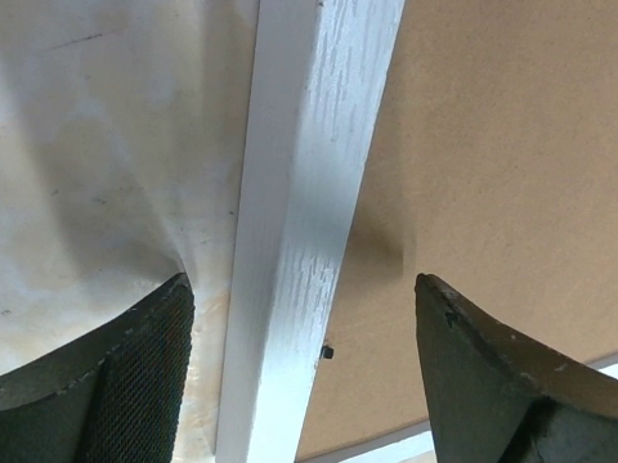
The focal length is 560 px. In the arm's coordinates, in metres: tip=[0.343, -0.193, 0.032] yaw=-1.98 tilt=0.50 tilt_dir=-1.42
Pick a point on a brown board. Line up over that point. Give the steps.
Brown board: at (604, 171)
Spot straight below the gripper: (305, 289)
Gap right in the image ≈ 0.104 m
Gap up in the image ≈ 0.012 m
Image right, in the arm's axes = (cos(yaw), sin(yaw)) = (cos(-1.98), sin(-1.98)) = (-0.398, -0.917)
Image up, in the arm's axes = (-sin(yaw), cos(yaw)) = (0.917, -0.398)
Move = gap right × image right + gap up × image up = 0.104 × (-0.398, -0.917) + 0.012 × (0.917, -0.398) = (-0.030, -0.100) m
Target = tip + move = (0.343, -0.193) + (-0.030, -0.100) = (0.313, -0.293) m
Length of the move = √((-0.030)² + (-0.100)²) = 0.104 m
Already lined up (within 0.02 m)? 0.104 ≥ 0.02, so no
